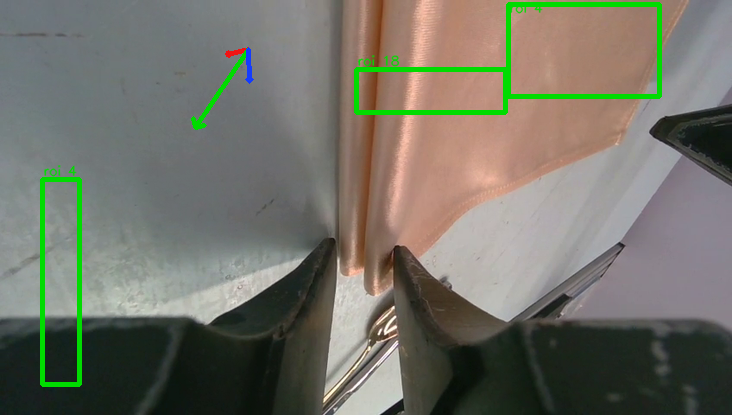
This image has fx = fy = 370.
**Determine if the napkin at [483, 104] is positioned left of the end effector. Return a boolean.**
False

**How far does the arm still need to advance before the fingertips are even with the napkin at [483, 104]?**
5.8cm.

